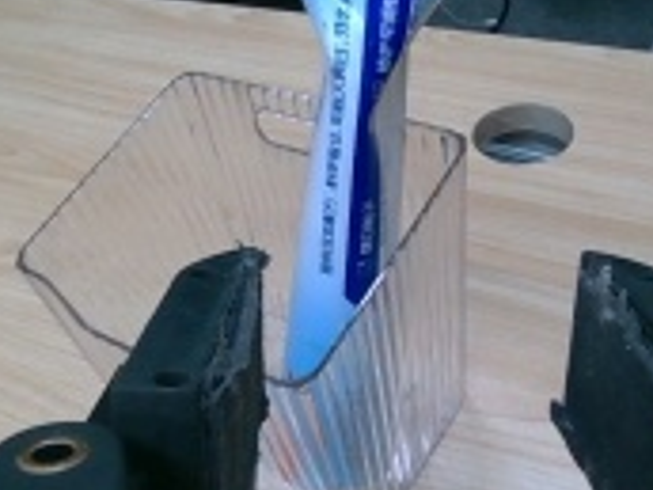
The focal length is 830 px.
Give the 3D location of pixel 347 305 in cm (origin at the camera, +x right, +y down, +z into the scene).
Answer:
(0.6, 1.6, 22.1)

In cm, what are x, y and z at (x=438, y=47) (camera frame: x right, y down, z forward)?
(6.5, -11.3, 48.2)

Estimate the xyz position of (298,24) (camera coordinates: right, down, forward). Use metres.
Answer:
(-0.017, -0.140, 0.534)

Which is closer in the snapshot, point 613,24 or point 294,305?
point 294,305

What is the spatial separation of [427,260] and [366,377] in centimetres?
3.7

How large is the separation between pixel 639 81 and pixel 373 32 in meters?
0.277

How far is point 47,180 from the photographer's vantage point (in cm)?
46.0

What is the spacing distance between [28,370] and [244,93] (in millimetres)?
169

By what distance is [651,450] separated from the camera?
80 millimetres

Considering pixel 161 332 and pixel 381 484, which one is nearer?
pixel 161 332

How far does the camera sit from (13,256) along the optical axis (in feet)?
1.371

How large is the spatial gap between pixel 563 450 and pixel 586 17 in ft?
4.929

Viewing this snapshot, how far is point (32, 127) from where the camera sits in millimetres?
501

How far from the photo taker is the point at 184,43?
54.1 centimetres

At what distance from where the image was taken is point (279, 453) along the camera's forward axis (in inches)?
9.10

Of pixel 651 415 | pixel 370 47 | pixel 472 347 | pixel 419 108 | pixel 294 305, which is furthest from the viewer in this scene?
pixel 419 108

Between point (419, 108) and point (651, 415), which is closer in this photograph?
point (651, 415)

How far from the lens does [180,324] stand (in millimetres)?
85

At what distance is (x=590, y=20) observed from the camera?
5.284 ft

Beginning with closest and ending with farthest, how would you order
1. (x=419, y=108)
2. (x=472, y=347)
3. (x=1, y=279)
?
(x=472, y=347), (x=1, y=279), (x=419, y=108)

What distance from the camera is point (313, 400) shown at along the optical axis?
7.74 inches

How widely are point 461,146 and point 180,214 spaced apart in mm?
113

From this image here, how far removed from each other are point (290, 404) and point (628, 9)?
1.611 meters
